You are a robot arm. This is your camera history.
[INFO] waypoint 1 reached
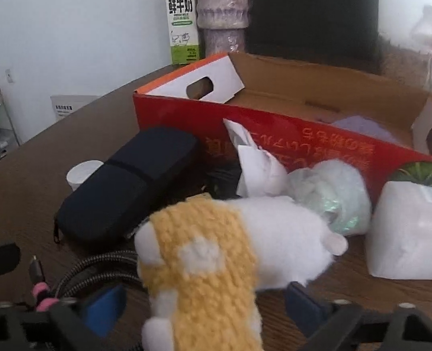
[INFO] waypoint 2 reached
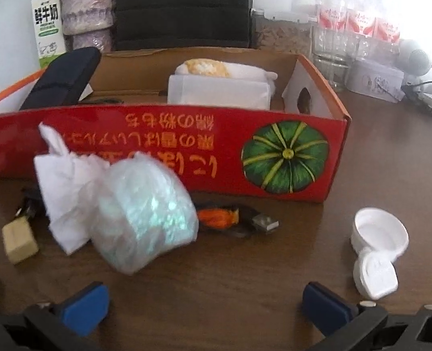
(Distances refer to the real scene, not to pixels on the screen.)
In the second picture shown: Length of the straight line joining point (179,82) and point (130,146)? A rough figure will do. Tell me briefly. 69 mm or so.
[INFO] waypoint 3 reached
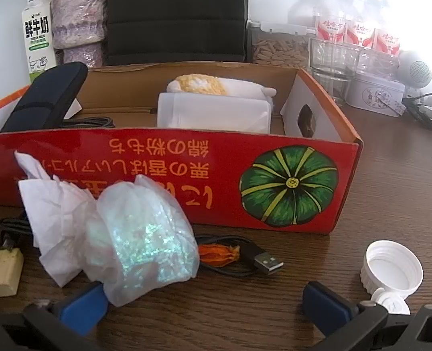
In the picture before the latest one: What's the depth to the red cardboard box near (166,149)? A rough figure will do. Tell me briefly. Maybe 207 mm.
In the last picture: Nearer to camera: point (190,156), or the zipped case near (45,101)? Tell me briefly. Going with point (190,156).
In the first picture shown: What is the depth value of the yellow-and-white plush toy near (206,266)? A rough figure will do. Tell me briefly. 131 mm, roughly.
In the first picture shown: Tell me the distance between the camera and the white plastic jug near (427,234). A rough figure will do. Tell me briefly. Somewhere near 147 mm.
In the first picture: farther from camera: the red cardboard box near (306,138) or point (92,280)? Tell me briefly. Looks like the red cardboard box near (306,138).
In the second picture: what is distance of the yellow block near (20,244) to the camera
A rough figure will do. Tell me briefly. It's 161 mm away.
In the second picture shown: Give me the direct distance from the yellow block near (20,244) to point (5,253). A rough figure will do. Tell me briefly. I get 25 mm.
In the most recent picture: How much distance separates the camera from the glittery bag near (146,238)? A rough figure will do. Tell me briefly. 118 mm or so.
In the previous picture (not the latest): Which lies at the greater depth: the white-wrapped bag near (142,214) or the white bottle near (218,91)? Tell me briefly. I'd go with the white bottle.
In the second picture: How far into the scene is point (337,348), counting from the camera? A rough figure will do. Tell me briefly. Point (337,348) sits about 60 mm away.
